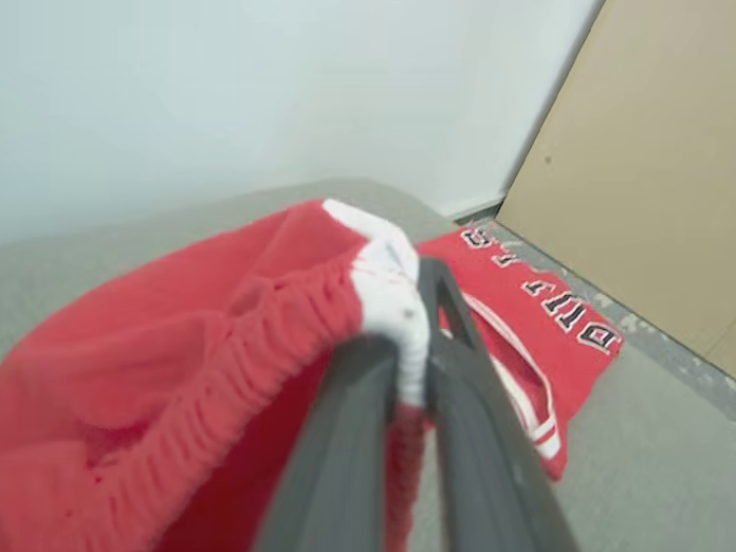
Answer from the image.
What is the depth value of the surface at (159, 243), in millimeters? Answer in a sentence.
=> The surface at (159, 243) lies at roughly 367mm from the camera.
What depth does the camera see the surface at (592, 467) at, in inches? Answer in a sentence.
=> The distance between the lens and the surface at (592, 467) is 12.9in.
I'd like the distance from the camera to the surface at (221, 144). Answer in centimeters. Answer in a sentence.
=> The surface at (221, 144) is at a depth of 60.2cm.
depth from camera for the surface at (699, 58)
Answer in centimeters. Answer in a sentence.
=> The range from the camera to the surface at (699, 58) is 91.2cm.
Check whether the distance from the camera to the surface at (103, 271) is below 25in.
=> Yes
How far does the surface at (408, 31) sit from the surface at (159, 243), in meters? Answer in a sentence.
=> Measured in 3D, the distance from the surface at (159, 243) to the surface at (408, 31) is 0.518m.
